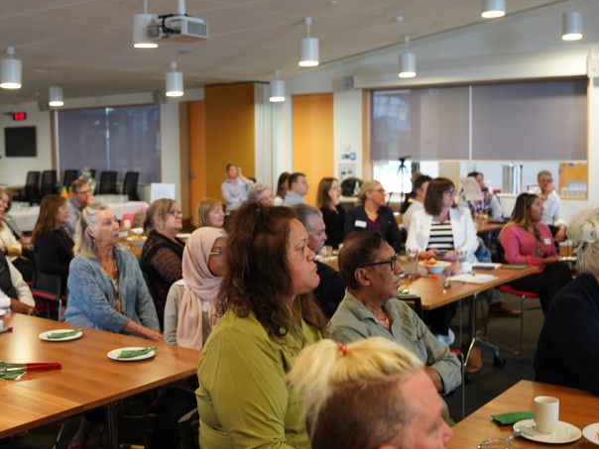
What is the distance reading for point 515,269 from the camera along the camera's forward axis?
6.05 m

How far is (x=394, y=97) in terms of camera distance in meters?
13.2

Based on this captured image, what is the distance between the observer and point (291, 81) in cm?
1399

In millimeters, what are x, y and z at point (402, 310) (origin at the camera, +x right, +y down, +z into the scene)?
(391, 330, 3231)

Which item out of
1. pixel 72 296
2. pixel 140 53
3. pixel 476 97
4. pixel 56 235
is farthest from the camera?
pixel 476 97

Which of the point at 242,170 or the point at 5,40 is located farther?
the point at 242,170

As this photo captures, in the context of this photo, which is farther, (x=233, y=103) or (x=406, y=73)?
(x=233, y=103)

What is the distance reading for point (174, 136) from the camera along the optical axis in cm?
1650

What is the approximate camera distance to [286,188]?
9.78 meters

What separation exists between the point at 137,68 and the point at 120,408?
8.34 meters

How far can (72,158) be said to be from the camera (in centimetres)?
1914

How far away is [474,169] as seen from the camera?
1261 centimetres

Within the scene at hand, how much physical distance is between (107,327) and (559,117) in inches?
347

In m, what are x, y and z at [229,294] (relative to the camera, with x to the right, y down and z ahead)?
(-0.19, 0.19, 2.31)

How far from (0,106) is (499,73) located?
13.0 meters

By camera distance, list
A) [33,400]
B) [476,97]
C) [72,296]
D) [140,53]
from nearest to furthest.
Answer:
[33,400]
[72,296]
[140,53]
[476,97]

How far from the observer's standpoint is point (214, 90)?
14.6 meters

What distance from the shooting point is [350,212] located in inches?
292

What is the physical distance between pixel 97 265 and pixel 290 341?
247cm

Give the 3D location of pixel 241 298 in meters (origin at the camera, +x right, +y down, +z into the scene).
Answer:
(-0.16, 0.20, 2.27)

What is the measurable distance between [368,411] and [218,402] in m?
0.80

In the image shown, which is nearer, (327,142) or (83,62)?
(83,62)

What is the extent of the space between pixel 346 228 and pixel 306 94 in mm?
6742
